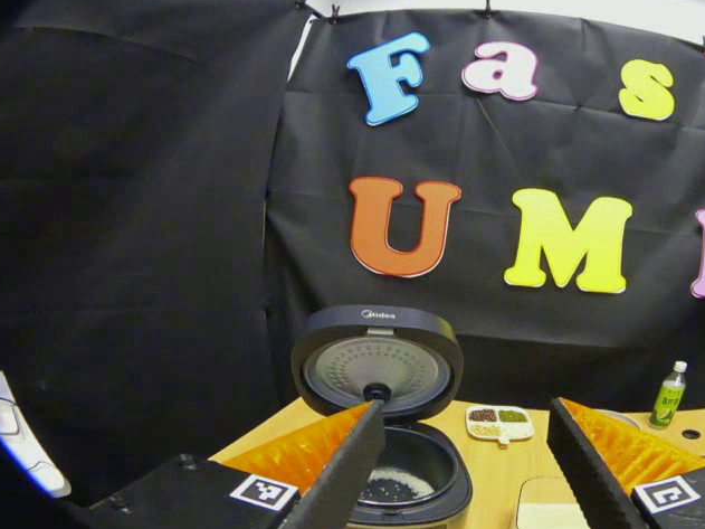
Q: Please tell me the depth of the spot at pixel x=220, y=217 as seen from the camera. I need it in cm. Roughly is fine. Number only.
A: 94
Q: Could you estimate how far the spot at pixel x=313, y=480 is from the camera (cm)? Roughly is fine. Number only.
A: 9
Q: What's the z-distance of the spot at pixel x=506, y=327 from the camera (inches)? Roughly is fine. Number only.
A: 33
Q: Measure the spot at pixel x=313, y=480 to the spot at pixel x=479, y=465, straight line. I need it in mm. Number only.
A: 621
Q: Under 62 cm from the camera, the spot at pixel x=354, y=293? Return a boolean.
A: false
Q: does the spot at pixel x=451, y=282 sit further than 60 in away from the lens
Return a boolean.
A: false
